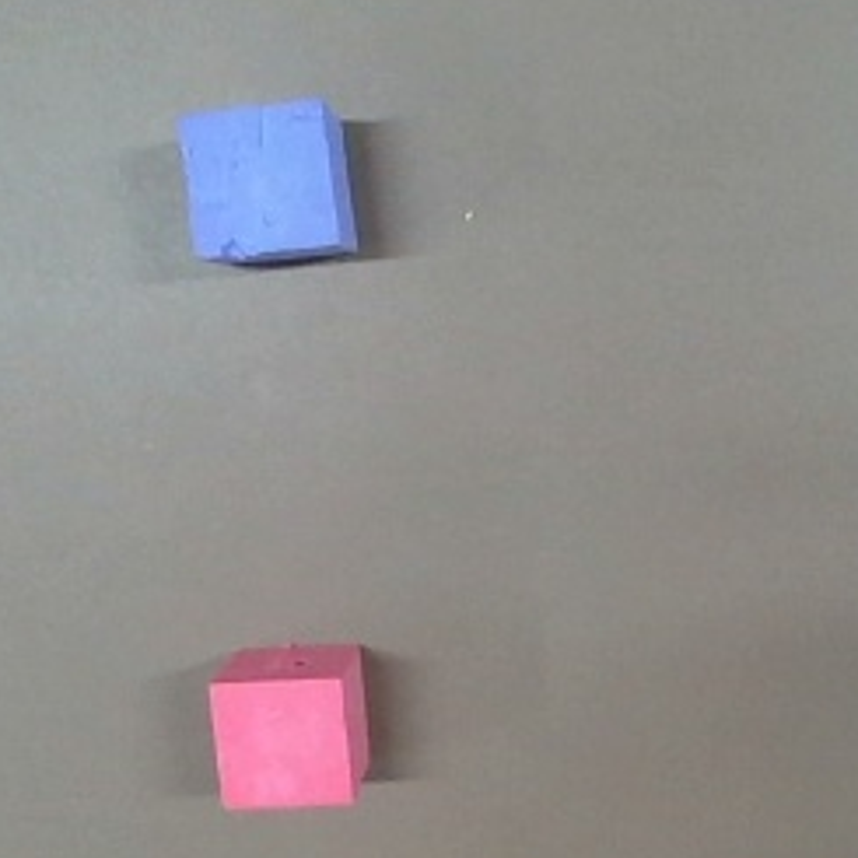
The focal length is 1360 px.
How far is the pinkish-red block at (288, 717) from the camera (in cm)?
62.0
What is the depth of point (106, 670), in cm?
65.9
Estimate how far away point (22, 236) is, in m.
0.620
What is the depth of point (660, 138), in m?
0.605
